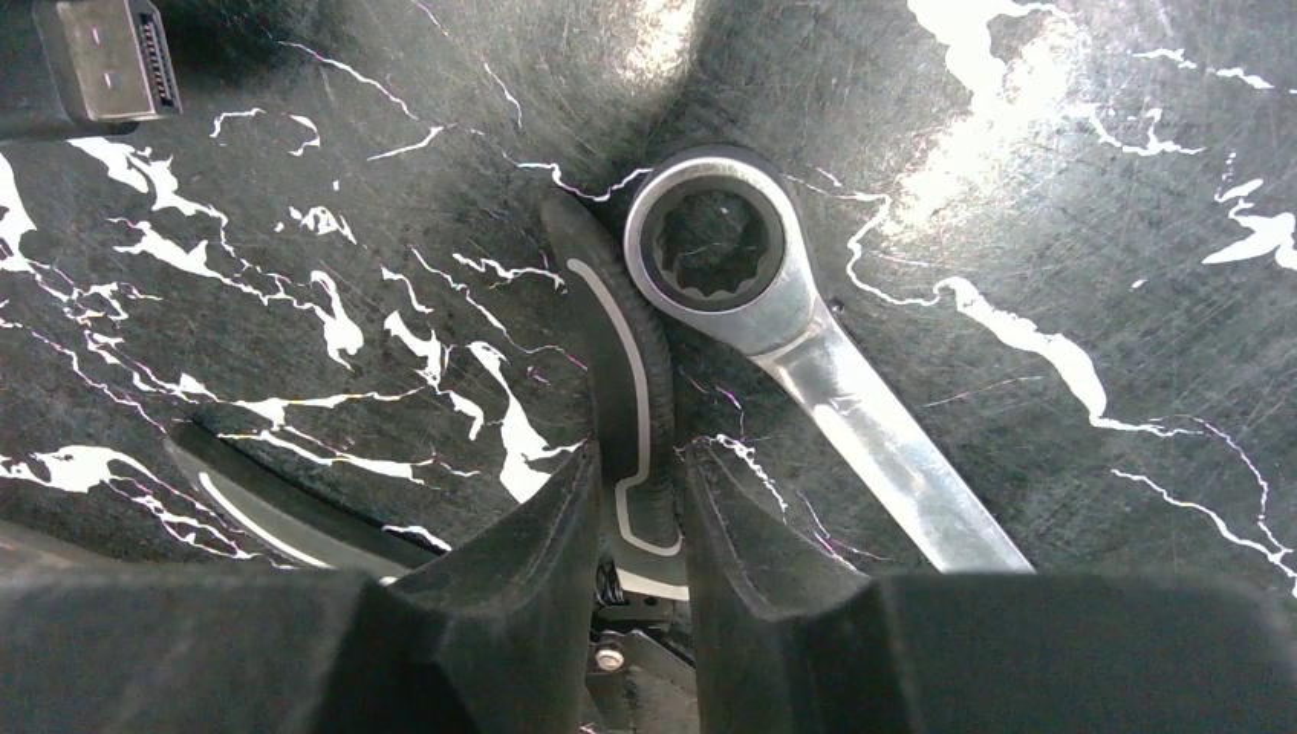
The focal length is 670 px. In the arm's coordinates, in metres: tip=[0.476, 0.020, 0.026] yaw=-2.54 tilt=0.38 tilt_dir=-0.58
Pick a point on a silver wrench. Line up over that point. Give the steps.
Silver wrench: pixel (768, 317)
Going straight down, the gripper lands at: (614, 452)
Error right in the image ≈ 0.032 m
Error up in the image ≈ 0.035 m
Image right, in the arm's axes = (cos(yaw), sin(yaw)) = (cos(-2.54), sin(-2.54)) = (-0.824, -0.566)
Image up, in the arm's axes = (-sin(yaw), cos(yaw)) = (0.566, -0.824)
Move = error right * image right + error up * image up = 0.032 * (-0.824, -0.566) + 0.035 * (0.566, -0.824) = (-0.007, -0.047) m
New position = tip + move = (0.476, 0.020) + (-0.007, -0.047) = (0.469, -0.027) m
Length of the move = sqrt((-0.007)^2 + (-0.047)^2) = 0.048 m
Lined up to begin with (within 0.02 m)? 0.048 >= 0.02, so no
